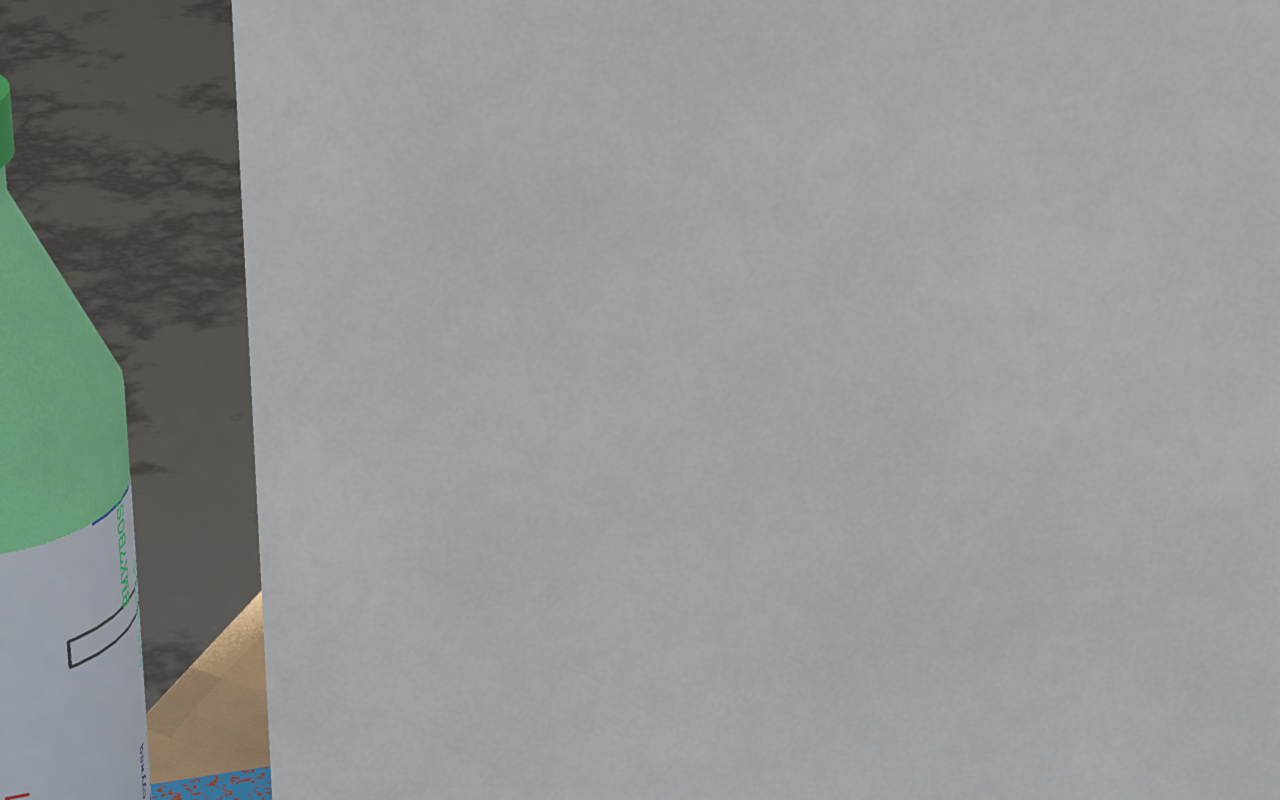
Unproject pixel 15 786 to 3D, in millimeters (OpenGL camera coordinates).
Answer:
(-122, -76, -825)

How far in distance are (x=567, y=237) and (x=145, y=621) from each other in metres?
1.895

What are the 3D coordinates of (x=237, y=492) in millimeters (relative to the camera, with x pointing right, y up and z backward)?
(-244, -56, -2559)

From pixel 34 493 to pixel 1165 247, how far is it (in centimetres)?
32.1

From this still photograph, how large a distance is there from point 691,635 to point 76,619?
28.1cm

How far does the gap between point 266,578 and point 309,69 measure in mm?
72

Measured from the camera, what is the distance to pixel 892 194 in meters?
0.537

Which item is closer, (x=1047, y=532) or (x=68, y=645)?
(x=1047, y=532)

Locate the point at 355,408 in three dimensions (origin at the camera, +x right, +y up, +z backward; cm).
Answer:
(-3.7, -0.1, -54.9)

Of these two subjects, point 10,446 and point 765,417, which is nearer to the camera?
point 765,417

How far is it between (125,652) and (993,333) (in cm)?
33.2

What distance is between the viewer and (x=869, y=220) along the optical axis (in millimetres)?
539

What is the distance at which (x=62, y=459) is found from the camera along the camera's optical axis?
0.804 meters

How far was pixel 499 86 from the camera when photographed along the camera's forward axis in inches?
20.87

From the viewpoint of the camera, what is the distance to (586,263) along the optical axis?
541 millimetres

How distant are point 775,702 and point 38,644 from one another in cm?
28.2

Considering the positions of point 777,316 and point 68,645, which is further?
point 68,645

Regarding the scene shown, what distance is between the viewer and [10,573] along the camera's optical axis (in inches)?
31.75

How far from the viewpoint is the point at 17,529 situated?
0.804 m

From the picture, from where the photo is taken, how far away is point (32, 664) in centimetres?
81.6

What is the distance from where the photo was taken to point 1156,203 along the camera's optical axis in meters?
0.539
